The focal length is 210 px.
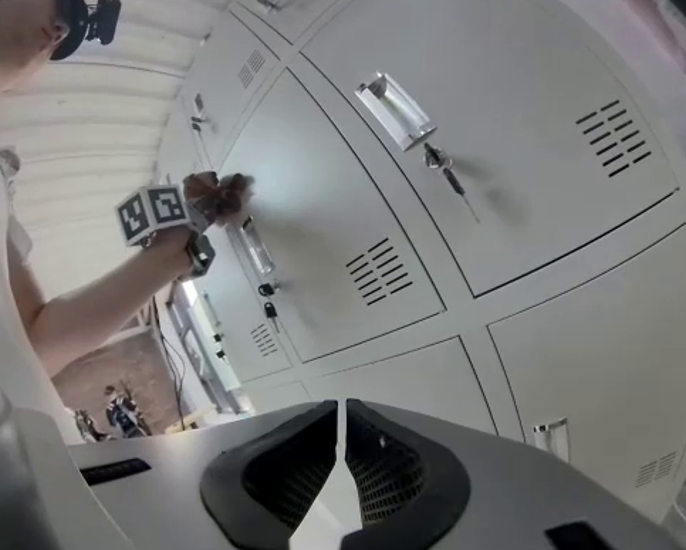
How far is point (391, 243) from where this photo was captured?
9.39 inches

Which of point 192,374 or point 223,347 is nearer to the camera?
point 223,347

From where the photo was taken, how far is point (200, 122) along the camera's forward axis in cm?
40.3

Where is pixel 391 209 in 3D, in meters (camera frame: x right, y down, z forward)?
(0.053, -0.073, 0.233)

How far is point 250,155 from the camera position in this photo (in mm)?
335

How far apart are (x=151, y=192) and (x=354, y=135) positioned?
0.901 ft

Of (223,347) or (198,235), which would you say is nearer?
(198,235)

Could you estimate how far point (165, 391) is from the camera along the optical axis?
3.119 metres

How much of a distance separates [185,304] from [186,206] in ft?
11.497

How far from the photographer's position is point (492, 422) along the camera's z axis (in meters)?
0.197

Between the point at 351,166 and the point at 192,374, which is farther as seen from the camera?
the point at 192,374

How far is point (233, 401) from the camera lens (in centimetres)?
254.8

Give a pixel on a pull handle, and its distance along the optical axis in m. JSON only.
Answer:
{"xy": [389, 107], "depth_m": 0.209}

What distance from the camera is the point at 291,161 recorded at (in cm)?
29.2

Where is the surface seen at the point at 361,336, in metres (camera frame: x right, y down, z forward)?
(0.025, 0.082, 0.280)

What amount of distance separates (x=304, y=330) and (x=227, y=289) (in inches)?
9.19

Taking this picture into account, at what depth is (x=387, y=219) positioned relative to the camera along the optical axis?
0.236m

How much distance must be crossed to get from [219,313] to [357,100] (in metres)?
0.526
